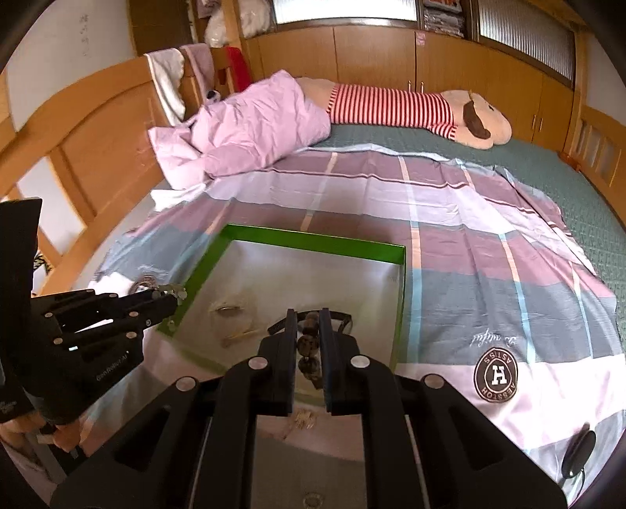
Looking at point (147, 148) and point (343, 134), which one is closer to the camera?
point (147, 148)

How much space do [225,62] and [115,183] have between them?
0.761 meters

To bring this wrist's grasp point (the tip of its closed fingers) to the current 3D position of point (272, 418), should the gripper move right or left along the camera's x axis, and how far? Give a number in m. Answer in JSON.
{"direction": "left", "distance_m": 0.045}

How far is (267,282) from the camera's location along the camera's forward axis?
1.224 feet

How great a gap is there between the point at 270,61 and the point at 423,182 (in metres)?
1.016

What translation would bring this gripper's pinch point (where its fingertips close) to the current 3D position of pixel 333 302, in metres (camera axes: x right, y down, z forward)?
(0.032, 0.031, 0.206)

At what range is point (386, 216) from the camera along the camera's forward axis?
1.494 ft

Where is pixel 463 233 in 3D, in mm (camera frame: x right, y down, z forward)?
(296, -41, 397)

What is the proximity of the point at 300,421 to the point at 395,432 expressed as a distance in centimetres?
23.3

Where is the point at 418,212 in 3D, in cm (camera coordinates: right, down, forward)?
(22.3, -8.8, 45.6)

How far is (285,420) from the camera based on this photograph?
229 mm

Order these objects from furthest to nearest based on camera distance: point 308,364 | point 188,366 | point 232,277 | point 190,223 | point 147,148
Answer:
point 147,148 > point 190,223 > point 232,277 > point 188,366 > point 308,364

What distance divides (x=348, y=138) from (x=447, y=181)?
0.390 m

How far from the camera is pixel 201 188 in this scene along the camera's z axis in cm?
55.7

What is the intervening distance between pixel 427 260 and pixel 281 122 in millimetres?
552

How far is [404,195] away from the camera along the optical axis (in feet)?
1.631

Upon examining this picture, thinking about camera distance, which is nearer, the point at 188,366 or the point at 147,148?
the point at 188,366

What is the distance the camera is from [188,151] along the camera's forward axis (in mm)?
574

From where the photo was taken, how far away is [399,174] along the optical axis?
0.566 metres

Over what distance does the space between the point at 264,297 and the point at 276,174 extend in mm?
388

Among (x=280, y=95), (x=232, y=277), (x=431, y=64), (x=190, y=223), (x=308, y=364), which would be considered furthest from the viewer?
(x=431, y=64)

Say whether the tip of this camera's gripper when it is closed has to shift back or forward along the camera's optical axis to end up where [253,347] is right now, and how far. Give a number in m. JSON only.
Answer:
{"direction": "forward", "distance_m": 0.169}

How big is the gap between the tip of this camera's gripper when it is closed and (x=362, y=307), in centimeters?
21.3

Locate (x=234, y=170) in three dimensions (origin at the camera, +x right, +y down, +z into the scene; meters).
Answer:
(-0.203, -0.228, 0.608)

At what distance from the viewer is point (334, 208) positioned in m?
0.487

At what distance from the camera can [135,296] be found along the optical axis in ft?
0.507

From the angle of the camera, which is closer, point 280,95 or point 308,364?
point 308,364
